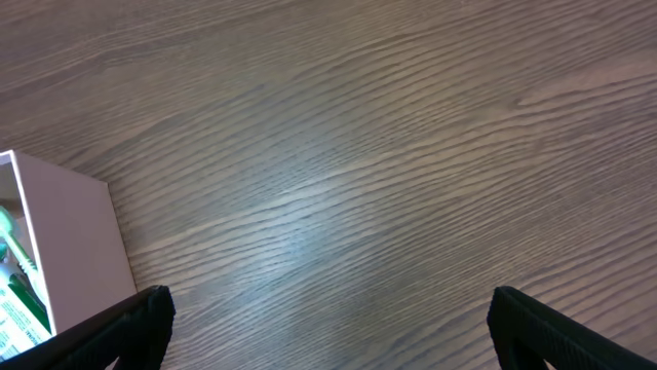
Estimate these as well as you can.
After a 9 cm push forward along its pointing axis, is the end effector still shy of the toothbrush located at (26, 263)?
yep

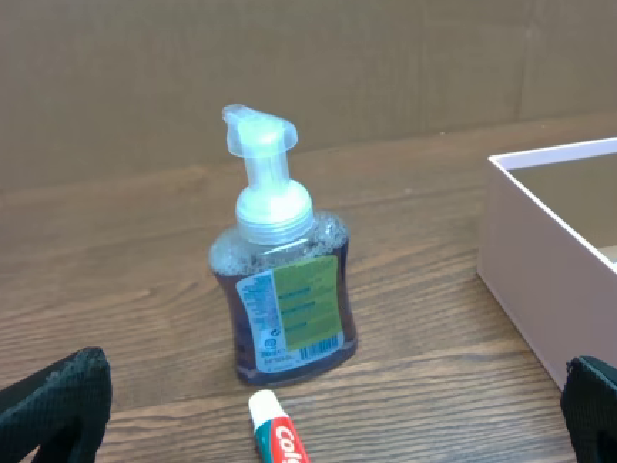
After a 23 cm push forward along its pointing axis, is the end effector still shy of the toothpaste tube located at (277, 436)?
nope

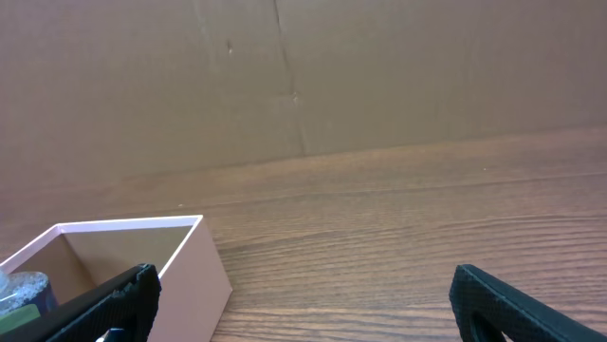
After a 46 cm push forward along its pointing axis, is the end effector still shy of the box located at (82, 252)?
nope

